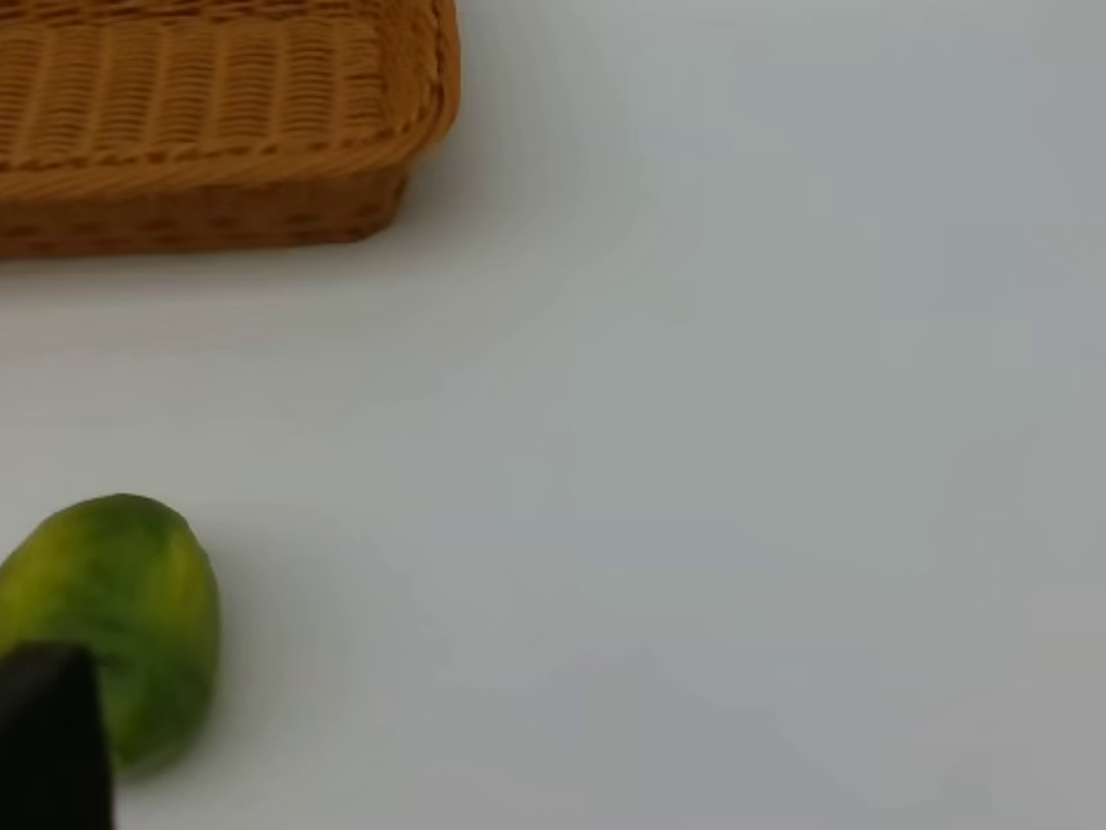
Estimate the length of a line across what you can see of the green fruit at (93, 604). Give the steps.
Physical span ≈ 6.4 cm
Endpoints: (17, 550), (212, 688)
Span in the image = √((212 - 17)² + (688 - 550)²) = 239 px
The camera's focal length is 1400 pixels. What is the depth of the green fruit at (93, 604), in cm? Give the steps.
Distance = focal length × physical span / span in the image = 1400 × 6.4 / 239 = 37.5 cm
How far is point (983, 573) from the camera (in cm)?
43.9
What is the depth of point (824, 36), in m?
0.640
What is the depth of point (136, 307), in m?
0.522
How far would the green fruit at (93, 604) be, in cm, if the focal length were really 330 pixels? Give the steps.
Distance = focal length × physical span / span in the image = 330 × 6.4 / 239 = 8.8 cm
